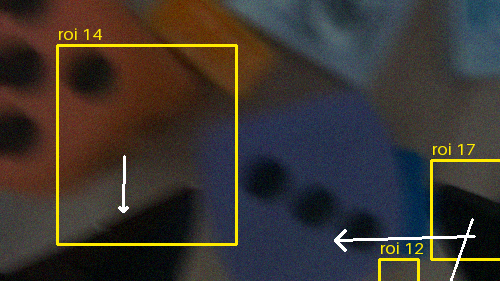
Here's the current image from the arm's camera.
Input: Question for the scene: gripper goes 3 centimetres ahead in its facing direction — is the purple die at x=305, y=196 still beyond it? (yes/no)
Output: no
